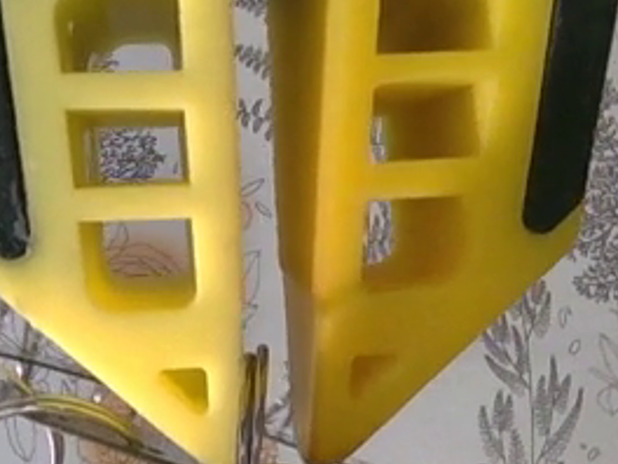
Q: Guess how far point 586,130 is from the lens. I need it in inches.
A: 3.5
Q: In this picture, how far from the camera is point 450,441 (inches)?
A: 12.0
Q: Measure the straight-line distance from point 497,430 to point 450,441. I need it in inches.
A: 0.6
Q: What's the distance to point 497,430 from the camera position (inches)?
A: 12.1
